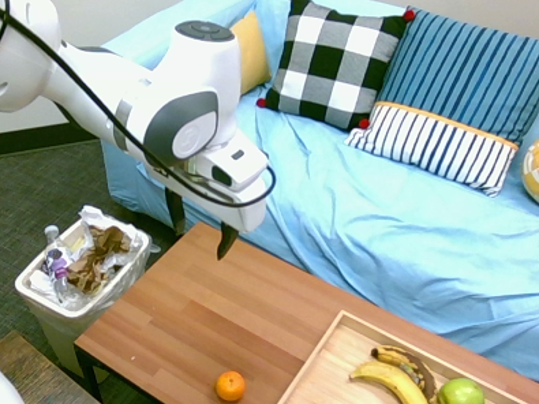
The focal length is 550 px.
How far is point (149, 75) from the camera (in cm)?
62.5
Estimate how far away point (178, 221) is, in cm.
88.5
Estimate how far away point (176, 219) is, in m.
0.883
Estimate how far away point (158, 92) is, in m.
0.597
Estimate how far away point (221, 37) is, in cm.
61.5
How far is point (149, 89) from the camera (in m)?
0.602
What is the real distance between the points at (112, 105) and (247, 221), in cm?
24.4
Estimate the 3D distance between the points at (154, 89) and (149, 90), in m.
0.006
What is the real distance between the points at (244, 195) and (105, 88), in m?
0.221
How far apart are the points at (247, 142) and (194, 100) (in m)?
0.150
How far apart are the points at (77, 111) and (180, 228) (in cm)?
31.0
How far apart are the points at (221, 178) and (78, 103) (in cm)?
20.2
